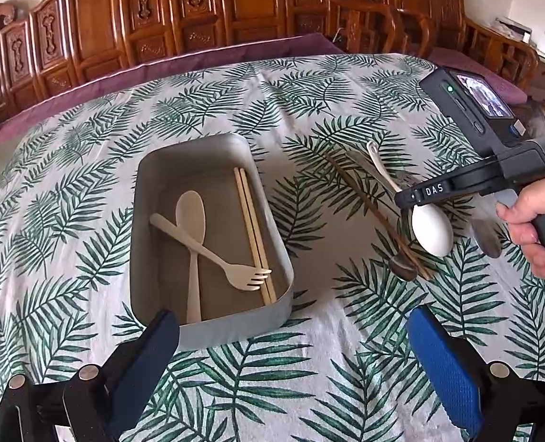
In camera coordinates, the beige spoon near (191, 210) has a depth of 287 mm.
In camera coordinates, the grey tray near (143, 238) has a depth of 250 mm.
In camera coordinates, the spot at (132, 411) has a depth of 70 mm.
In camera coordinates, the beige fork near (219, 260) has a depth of 259 mm.
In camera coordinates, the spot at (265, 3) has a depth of 995 mm.
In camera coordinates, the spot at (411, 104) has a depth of 465 mm.
